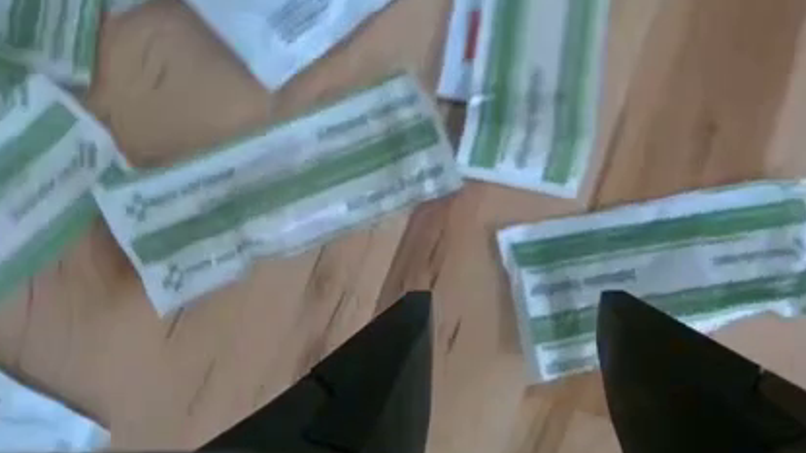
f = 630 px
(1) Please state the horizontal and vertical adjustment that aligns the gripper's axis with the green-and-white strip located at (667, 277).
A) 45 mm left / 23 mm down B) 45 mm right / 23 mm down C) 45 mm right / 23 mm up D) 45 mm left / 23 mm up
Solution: B
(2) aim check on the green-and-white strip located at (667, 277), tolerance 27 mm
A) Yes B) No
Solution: B
